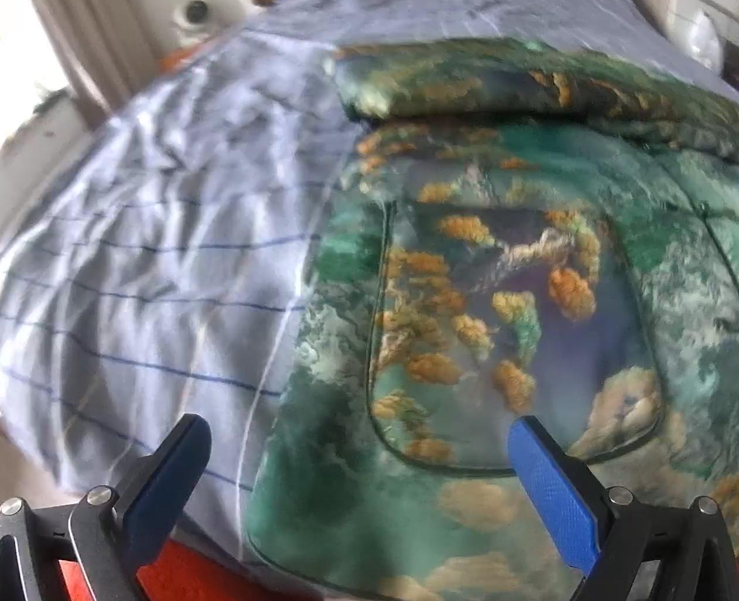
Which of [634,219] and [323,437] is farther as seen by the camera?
[634,219]

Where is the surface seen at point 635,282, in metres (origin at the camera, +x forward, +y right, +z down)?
(0.158, 0.145, -0.012)

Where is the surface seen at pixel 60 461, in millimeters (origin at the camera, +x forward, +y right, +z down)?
(161, -212, 108)

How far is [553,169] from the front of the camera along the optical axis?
214mm

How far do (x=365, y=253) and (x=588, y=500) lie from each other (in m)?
0.158

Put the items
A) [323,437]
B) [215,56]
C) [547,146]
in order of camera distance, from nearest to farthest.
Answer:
1. [323,437]
2. [547,146]
3. [215,56]

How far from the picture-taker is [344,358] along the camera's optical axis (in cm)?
16.1

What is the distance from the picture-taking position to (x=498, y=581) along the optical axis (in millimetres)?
102

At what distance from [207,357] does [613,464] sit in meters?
0.218

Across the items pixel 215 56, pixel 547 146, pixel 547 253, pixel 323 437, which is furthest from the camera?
pixel 215 56

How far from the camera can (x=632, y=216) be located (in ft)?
0.599

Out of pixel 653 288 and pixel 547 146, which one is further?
pixel 547 146

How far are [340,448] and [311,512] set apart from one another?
30 millimetres

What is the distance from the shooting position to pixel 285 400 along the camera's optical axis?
155 millimetres

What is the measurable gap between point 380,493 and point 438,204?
15.7cm

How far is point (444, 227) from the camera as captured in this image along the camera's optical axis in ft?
0.640

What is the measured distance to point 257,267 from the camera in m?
0.236

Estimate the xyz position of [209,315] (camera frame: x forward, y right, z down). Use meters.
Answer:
(0.215, -0.102, 0.009)

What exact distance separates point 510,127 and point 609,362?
0.651 feet

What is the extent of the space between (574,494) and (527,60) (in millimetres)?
369

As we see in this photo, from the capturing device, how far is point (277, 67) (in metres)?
0.485

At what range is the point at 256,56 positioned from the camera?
1.840 feet

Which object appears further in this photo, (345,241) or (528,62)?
(528,62)
